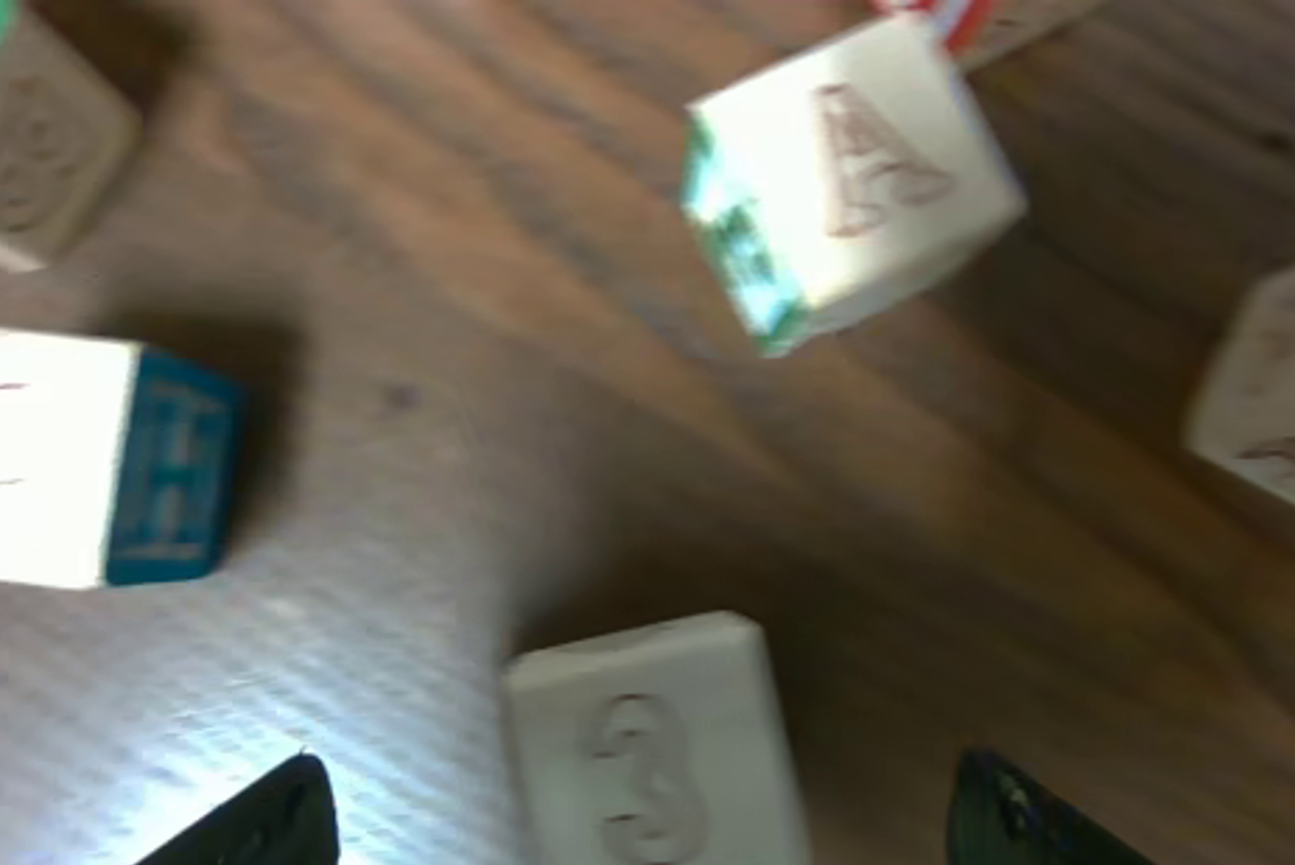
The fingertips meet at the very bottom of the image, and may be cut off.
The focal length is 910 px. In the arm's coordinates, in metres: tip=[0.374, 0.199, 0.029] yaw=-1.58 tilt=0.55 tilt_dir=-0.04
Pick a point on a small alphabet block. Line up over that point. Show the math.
Small alphabet block: at (40, 443)
Going straight down, the gripper lands at: (623, 815)
Offset right in the picture ≈ -0.069 m
Offset up in the picture ≈ 0.042 m
Picture right, in the arm's axes = (cos(yaw), sin(yaw)) = (cos(-1.58), sin(-1.58)) = (-0.009, -1.000)
Picture up, in the arm's axes = (-sin(yaw), cos(yaw)) = (1.000, -0.009)
Move = offset right × picture right + offset up × picture up = -0.069 × (-0.009, -1.000) + 0.042 × (1.000, -0.009) = (0.043, 0.069) m
Target = tip + move = (0.374, 0.199) + (0.043, 0.069) = (0.417, 0.268) m
Length of the move = √(0.043² + 0.069²) = 0.081 m
Lined up before the move (within 0.02 m)? 0.081 ≥ 0.02, so no
